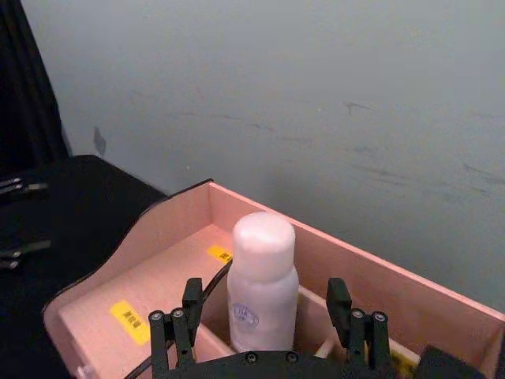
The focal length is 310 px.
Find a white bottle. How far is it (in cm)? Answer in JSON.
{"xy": [262, 275], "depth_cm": 16.9}
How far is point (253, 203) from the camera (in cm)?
30.5
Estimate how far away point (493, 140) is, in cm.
23.3
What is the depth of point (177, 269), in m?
0.300
